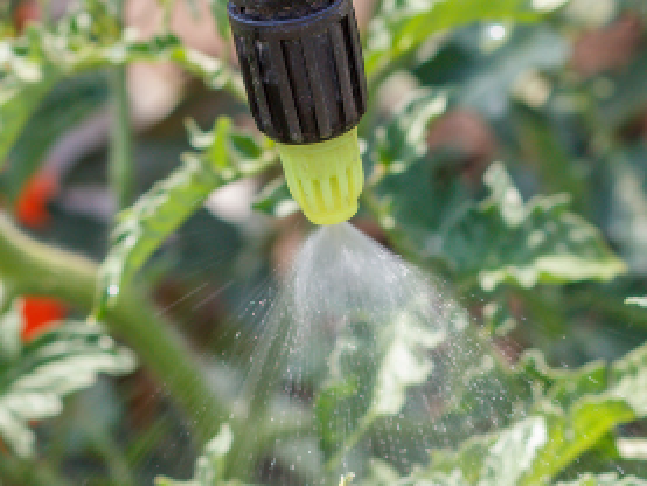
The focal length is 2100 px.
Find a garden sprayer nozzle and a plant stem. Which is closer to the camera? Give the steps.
Garden sprayer nozzle: pixel (325, 178), depth ≈ 39.4 cm
Plant stem: pixel (1, 232), depth ≈ 57.3 cm
Depths: 39.4 < 57.3
Closer: garden sprayer nozzle
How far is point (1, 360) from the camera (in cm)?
54.7
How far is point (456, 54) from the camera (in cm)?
62.6
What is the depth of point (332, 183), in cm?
39.5
